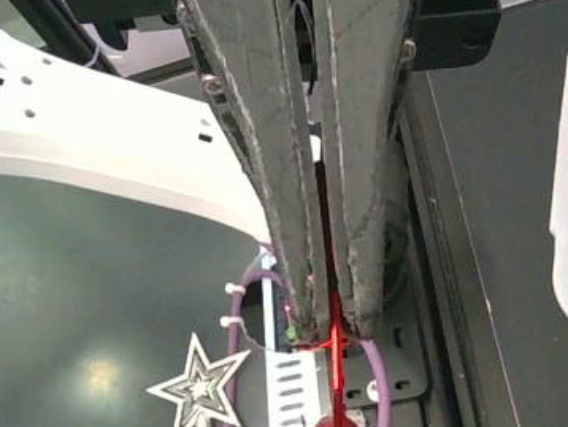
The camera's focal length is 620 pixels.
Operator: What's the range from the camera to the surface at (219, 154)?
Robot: 333 mm.
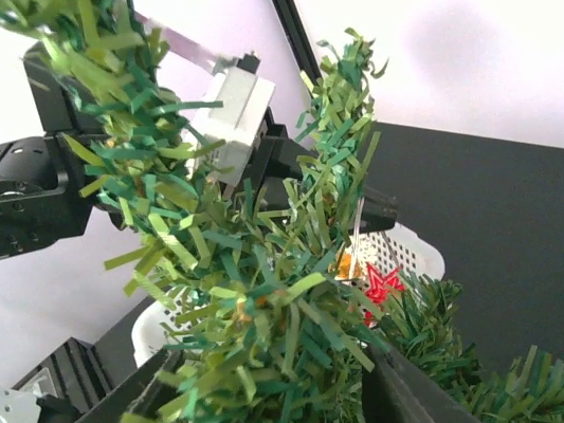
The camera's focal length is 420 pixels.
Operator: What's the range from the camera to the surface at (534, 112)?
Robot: 629 mm.
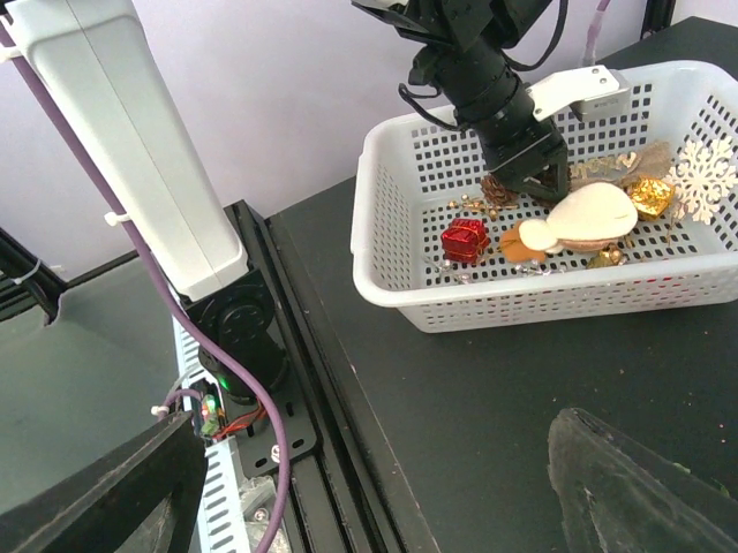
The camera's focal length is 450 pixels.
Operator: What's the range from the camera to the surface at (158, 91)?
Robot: 257 mm.
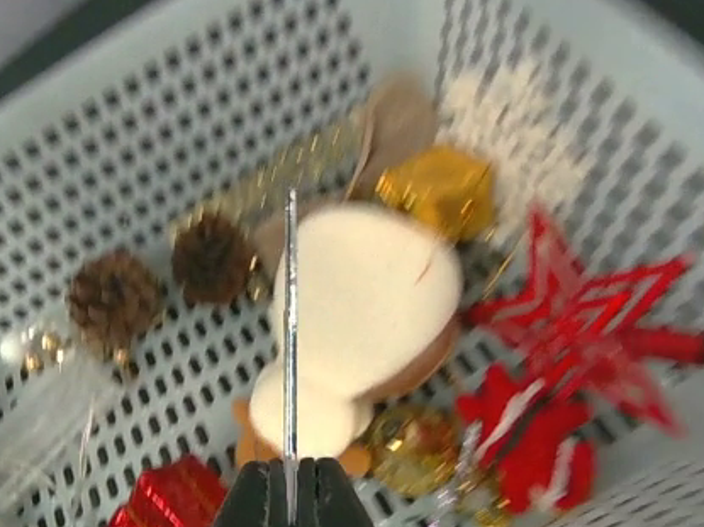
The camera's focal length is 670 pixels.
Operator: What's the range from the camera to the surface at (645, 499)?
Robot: 207 mm.
